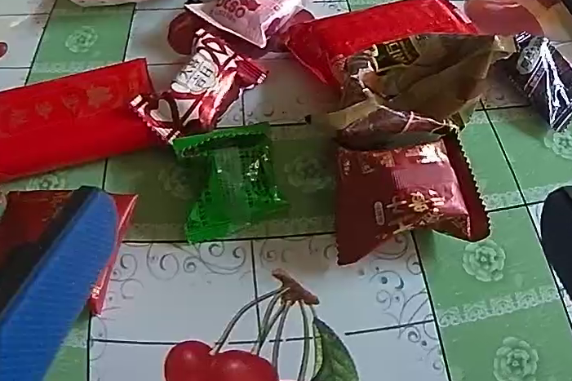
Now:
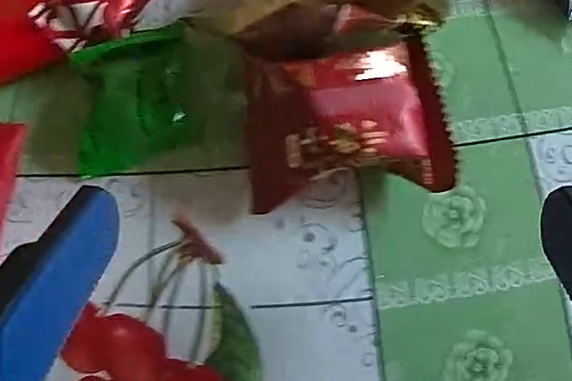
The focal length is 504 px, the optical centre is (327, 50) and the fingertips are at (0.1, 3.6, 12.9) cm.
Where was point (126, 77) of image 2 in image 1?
[232, 162]
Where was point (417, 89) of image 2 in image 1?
[455, 171]
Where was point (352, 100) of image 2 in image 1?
[420, 176]
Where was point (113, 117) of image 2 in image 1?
[220, 194]
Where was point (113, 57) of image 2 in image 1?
[215, 146]
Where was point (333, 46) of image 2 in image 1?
[402, 140]
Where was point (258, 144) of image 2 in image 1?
[345, 212]
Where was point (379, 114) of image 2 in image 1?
[437, 186]
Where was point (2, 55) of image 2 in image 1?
[96, 136]
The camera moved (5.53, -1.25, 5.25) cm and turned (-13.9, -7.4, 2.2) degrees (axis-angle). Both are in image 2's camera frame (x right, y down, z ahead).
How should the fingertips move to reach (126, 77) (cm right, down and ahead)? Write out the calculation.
In image 1: (232, 162)
Lens distortion: noticeable, but triangulation still works here
With the camera's turn undone = (232, 162) rotated by (13.9, 7.4, -2.2) degrees = (302, 39)
Disparity in x = 302 - 126 = 176 px
Pixels from centre = 302 - 327 = -25 px
Depth = (focal length × move right - pixels from centre × move ahead) / disparity = (504 × 5.53 - (-25) × 5.25) / 176 = (2787.12 - (-131.25)) / 176 = 2918.37 / 176 = 16.6 cm
Right of the camera ≈ -7.0 cm
Down from the camera ≈ 1.0 cm
Offset = (right, down, depth) - fingertips = (-7.0, 1.0, 16.6) - (0.1, 3.6, 12.9) = (-7.1, -2.6, 3.7) cm
Would the fingertips close on that exact spot? no
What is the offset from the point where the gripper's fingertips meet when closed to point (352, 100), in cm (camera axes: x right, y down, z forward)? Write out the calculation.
In image 1: (420, 176)
Lens distortion: small
With the camera's turn undone = (420, 176) rotated by (13.9, 7.4, -2.2) degrees = (488, 48)
Disparity in x = 488 - 352 = 136 px
Pixels from centre = 488 - 327 = 161 px
Depth = (focal length × move right - pixels from centre × move ahead) / disparity = (504 × 5.53 - 161 × 5.25) / 136 = (2787.12 - 845.25) / 136 = 1941.87 / 136 = 14.3 cm
Right of the camera = (x - centre x) × depth / focal length = (352 - 327) × 14.3 / 504 = 0.7 cm
Down from the camera = (y - centre y) × depth / focal length = (100 - 50) × 14.3 / 504 = 1.4 cm
Offset = (right, down, depth) - fingertips = (0.7, 1.4, 14.3) - (0.1, 3.6, 12.9) = (0.6, -2.2, 1.4) cm
Would the fingertips close on that exact spot? no
